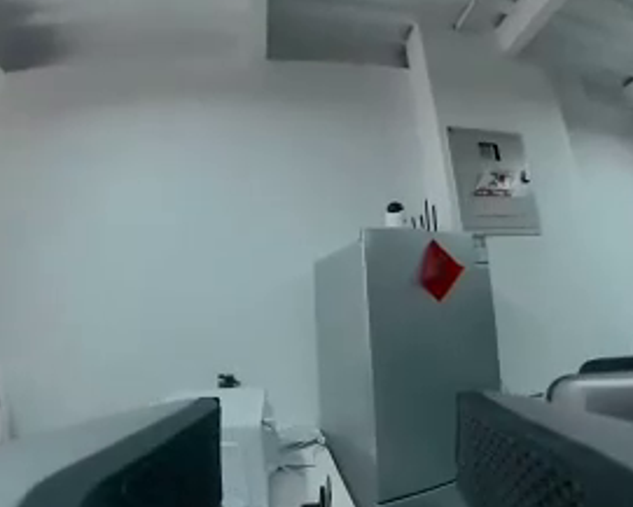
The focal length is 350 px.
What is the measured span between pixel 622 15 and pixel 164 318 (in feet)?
10.081

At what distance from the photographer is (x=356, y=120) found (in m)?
1.756

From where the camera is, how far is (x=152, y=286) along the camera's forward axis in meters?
1.491

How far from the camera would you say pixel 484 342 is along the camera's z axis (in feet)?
3.575

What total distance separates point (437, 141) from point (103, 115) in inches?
67.38

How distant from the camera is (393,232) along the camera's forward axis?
1060mm

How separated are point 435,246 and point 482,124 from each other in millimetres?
938

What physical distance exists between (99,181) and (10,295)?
2.301 feet

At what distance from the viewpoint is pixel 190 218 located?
61.56 inches

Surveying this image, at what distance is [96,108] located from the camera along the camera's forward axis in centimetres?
161.6

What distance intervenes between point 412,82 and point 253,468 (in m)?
1.921

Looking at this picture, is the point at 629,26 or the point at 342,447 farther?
the point at 629,26

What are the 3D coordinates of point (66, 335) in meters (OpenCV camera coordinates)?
(-1.118, 0.383, 1.408)

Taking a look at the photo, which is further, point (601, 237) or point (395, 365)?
point (601, 237)

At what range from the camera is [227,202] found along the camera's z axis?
5.237ft

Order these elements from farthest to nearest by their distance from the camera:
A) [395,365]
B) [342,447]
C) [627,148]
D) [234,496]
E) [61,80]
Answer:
[627,148], [61,80], [342,447], [395,365], [234,496]

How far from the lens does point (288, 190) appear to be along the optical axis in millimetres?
1639

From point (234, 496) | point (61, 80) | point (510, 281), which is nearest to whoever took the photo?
point (234, 496)

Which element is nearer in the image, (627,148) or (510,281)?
(510,281)

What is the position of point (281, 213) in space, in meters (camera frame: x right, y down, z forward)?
(-0.162, -0.181, 1.615)

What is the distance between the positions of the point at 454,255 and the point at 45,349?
1754mm

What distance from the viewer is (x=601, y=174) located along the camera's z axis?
191.3 cm

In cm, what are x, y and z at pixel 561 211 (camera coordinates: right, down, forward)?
(126.6, -19.9, 158.5)
